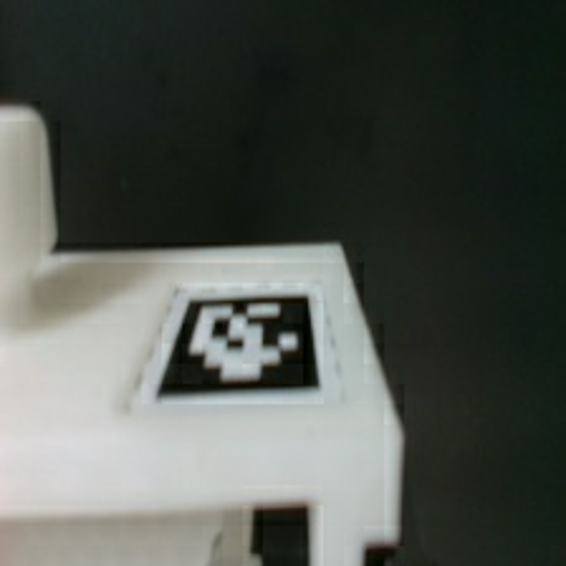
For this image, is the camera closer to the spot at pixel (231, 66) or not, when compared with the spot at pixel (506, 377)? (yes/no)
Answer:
yes
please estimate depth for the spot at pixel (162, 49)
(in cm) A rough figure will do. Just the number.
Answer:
12
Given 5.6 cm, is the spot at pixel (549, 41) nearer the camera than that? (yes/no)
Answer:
no
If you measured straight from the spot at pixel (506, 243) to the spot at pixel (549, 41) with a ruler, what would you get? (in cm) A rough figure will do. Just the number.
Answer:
4
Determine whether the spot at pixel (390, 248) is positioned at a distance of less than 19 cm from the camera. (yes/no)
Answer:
yes
